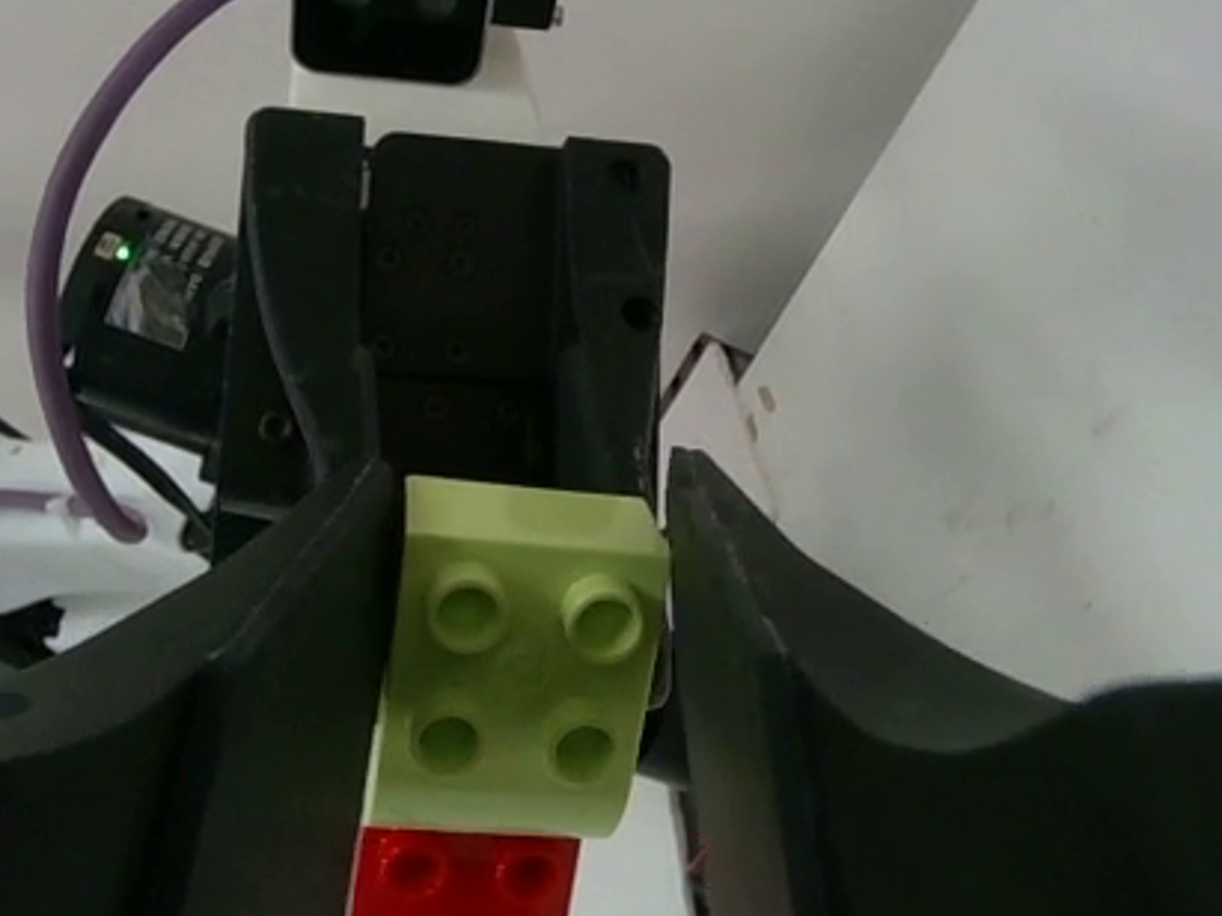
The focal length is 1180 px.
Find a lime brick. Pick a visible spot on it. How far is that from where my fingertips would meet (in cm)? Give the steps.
Where the fingertips would meet: at (532, 476), depth ≈ 14.9 cm
Lime brick: at (530, 605), depth ≈ 13.5 cm
Forward = object depth − fingertip depth = 13.5 − 14.9 = -1.4 cm
Right of the fingertips ≈ 0.0 cm
Down from the fingertips ≈ 1.3 cm
Total distance = √(forward² + right² + down²) = √((-1.4)² + 0.0² + 1.3²) = 1.9 cm
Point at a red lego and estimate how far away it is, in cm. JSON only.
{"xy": [459, 911], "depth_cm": 15.3}
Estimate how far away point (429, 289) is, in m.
0.239
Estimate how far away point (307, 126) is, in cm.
22.8
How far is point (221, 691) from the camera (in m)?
0.077
